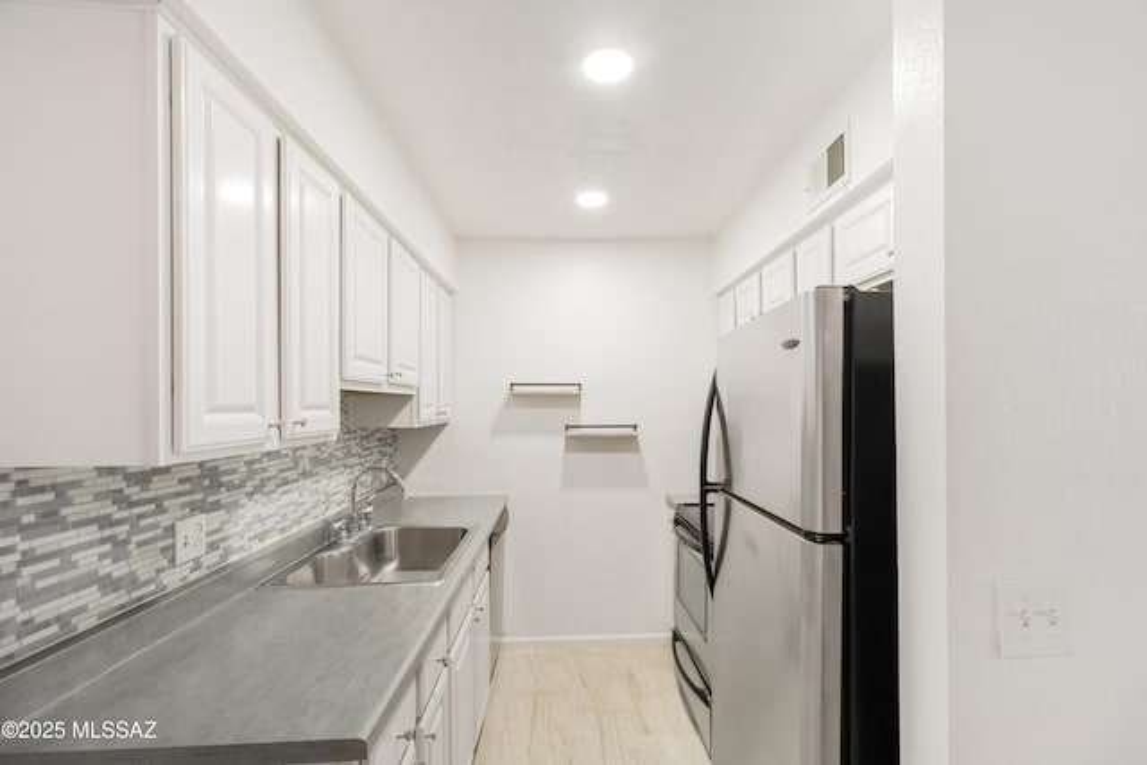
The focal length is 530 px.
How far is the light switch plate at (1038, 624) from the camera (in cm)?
90.1
